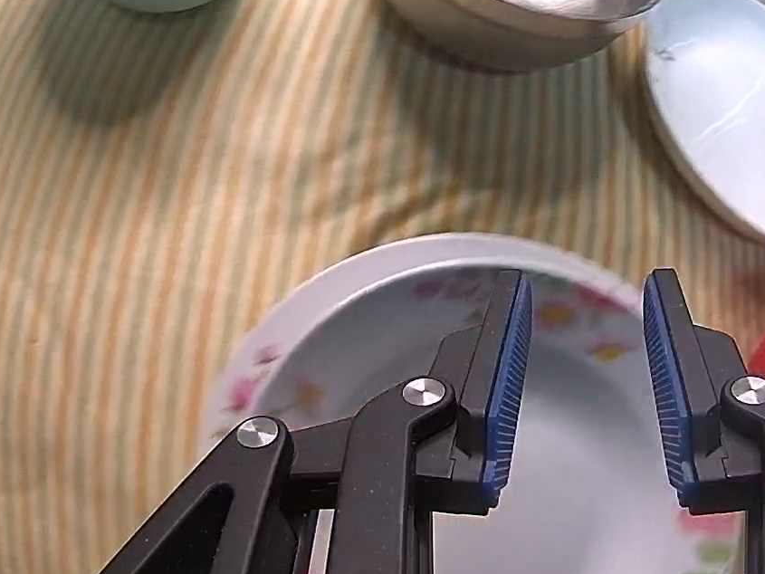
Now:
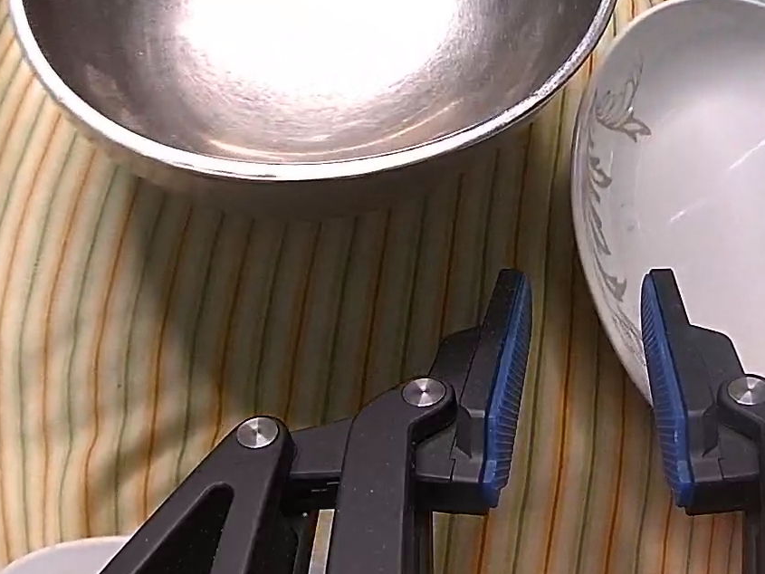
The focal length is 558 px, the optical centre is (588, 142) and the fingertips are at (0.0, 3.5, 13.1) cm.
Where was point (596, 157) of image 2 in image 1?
[651, 61]
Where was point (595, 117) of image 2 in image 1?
[651, 39]
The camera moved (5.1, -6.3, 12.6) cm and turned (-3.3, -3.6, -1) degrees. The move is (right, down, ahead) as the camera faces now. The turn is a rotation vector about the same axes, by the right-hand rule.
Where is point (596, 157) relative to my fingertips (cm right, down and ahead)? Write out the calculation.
Same point in image 1: (651, 61)
Lens distortion: small
Corrected for the turn = (651, 61) rotated by (3.3, 3.6, 1) degrees = (689, 28)
Disparity in y = 28 − 157 = -129 px
Pixels from centre = 28 − 142 = -114 px
Depth = (focal length × move down − pixels from centre × move ahead) / disparity = (558 × (-6.3) − (-114) × 12.6) / (-129) = (-3515.4 − (-1436.4)) / (-129) = -2079 / (-129) = 16.1 cm
Right of the camera = (x − centre x) × depth / focal length = (596 − 588) × 16.1 / 558 = 0.2 cm
Down from the camera = (y − centre y) × depth / focal length = (157 − 142) × 16.1 / 558 = 0.4 cm
Offset = (right, down, depth) − fingertips = (0.2, 0.4, 16.1) − (0.0, 3.5, 13.1) = (0.2, -3.1, 3.0) cm
Between the fingers? no
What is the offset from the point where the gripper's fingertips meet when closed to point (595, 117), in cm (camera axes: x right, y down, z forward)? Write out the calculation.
Same point in image 1: (651, 39)
Lens distortion: small
Corrected for the turn = (651, 39) rotated by (3.3, 3.6, 1) degrees = (690, 6)
Disparity in y = 6 − 117 = -111 px
Pixels from centre = 6 − 142 = -136 px
Depth = (focal length × move down − pixels from centre × move ahead) / disparity = (558 × (-6.3) − (-136) × 12.6) / (-111) = (-3515.4 − (-1713.6)) / (-111) = -1801.8 / (-111) = 16.2 cm
Right of the camera = (x − centre x) × depth / focal length = (595 − 588) × 16.2 / 558 = 0.2 cm
Down from the camera = (y − centre y) × depth / focal length = (117 − 142) × 16.2 / 558 = -0.7 cm
Offset = (right, down, depth) − fingertips = (0.2, -0.7, 16.2) − (0.0, 3.5, 13.1) = (0.2, -4.2, 3.1) cm
Between the fingers? no
